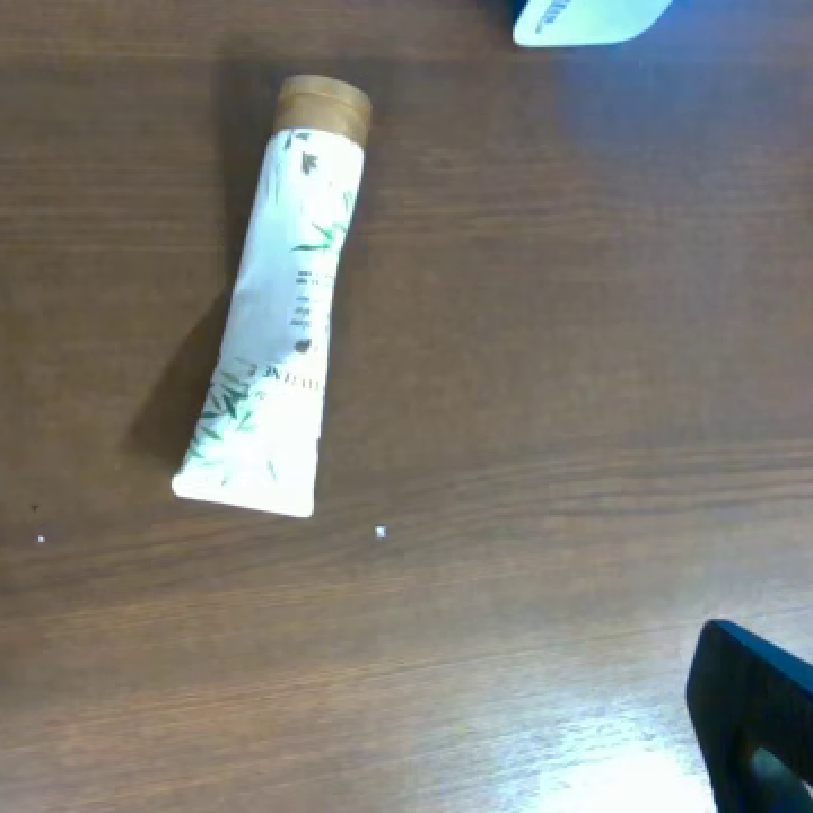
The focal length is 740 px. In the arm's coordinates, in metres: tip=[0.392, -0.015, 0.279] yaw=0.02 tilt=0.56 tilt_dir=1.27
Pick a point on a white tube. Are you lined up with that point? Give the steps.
White tube: at (249, 466)
Going straight down, the gripper lands at: (221, 513)
Offset right in the picture ≈ 0.011 m
Offset up in the picture ≈ 0.025 m
Picture right, in the arm's axes = (cos(yaw), sin(yaw)) = (cos(0.02), sin(0.02)) = (1.000, 0.020)
Picture up, in the arm's axes = (-sin(yaw), cos(yaw)) = (-0.020, 1.000)
Move = offset right × picture right + offset up × picture up = 0.011 × (1.000, 0.020) + 0.025 × (-0.020, 1.000) = (0.010, 0.025) m
New position = tip + move = (0.392, -0.015) + (0.010, 0.025) = (0.402, 0.010) m
Length of the move = √(0.010² + 0.025²) = 0.027 m
Lined up (within 0.02 m)? 0.027 ≥ 0.02, so no
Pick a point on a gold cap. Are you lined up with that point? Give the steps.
Gold cap: at (319, 102)
Going straight down, the gripper lands at: (221, 513)
Offset right in the picture ≈ 0.039 m
Offset up in the picture ≈ 0.197 m
Picture right, in the arm's axes = (cos(yaw), sin(yaw)) = (cos(0.02), sin(0.02)) = (1.000, 0.020)
Picture up, in the arm's axes = (-sin(yaw), cos(yaw)) = (-0.020, 1.000)
Move = offset right × picture right + offset up × picture up = 0.039 × (1.000, 0.020) + 0.197 × (-0.020, 1.000) = (0.035, 0.198) m
New position = tip + move = (0.392, -0.015) + (0.035, 0.198) = (0.427, 0.183) m
Length of the move = √(0.035² + 0.198²) = 0.201 m
Lined up (within 0.02 m)? 0.201 ≥ 0.02, so no
